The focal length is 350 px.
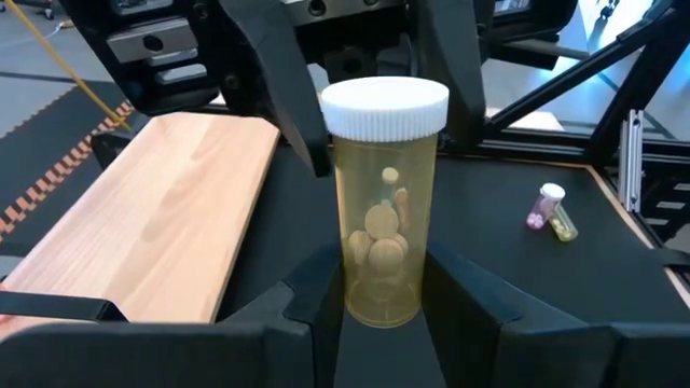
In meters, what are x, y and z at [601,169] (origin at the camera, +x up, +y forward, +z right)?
(0.046, 0.581, 0.426)

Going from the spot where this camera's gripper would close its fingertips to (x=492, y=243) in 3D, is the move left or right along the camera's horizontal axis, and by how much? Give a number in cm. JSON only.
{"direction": "right", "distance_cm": 17.6}

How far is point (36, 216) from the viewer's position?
58.93 inches

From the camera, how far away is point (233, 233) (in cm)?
37.4

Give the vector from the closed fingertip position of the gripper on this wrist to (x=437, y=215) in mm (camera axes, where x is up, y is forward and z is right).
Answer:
(-5, 369, 113)

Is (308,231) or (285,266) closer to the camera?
(285,266)

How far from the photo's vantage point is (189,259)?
0.345 metres

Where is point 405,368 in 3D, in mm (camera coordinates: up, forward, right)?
(-160, 324, 55)

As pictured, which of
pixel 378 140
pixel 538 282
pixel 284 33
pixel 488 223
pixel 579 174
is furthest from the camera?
pixel 579 174

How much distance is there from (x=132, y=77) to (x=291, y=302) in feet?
0.409

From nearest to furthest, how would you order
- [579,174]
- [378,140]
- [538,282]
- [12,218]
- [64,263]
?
[378,140], [64,263], [538,282], [579,174], [12,218]

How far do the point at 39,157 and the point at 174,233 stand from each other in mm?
2007

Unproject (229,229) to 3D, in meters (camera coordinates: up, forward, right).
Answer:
(-0.034, 0.377, -0.128)

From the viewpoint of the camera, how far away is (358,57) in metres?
0.151

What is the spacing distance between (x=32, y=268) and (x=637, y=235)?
708 millimetres

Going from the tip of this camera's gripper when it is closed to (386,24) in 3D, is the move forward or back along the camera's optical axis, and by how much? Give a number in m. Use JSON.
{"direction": "forward", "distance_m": 0.034}

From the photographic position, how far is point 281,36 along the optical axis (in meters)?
0.093

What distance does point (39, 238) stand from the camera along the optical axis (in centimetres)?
140.9

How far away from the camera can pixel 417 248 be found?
0.088m

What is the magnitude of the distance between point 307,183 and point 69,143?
202.8 cm

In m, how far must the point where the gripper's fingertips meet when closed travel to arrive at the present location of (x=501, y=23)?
0.119

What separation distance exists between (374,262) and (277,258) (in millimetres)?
339

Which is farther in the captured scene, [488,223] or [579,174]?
[579,174]

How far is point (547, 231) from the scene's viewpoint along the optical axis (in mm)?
468

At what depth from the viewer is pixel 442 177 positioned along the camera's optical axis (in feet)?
1.779

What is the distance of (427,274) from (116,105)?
2666mm
